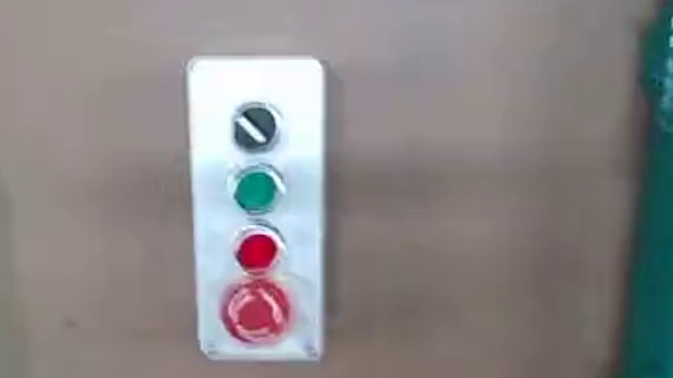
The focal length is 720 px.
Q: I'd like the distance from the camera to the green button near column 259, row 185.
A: 38.5 centimeters.
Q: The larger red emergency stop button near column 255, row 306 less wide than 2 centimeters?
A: No.
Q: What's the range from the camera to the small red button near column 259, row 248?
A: 39.4 centimeters.
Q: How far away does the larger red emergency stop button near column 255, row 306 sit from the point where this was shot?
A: 40.2 centimeters.
